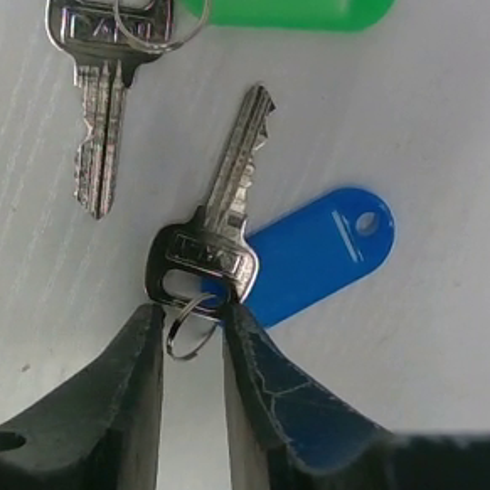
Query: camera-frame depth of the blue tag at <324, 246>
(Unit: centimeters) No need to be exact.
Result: 15
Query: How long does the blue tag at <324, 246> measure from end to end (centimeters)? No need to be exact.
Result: 4
